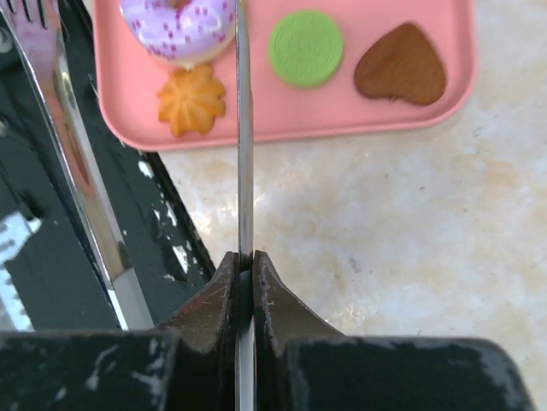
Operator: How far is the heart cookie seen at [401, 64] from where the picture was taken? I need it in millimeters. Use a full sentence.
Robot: The heart cookie seen at [401, 64] appears at a camera distance of 209 millimeters.
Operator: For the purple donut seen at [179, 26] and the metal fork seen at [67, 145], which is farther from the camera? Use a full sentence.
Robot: Of the purple donut seen at [179, 26] and the metal fork seen at [67, 145], the camera is farther from the purple donut.
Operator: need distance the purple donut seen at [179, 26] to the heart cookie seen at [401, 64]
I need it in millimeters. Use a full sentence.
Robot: Measured in 3D, the distance from the purple donut seen at [179, 26] to the heart cookie seen at [401, 64] is 125 millimeters.
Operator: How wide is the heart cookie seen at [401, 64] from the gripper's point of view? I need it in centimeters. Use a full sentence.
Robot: A grasp on the heart cookie seen at [401, 64] requires a jaw opening of about 4.6 centimeters.
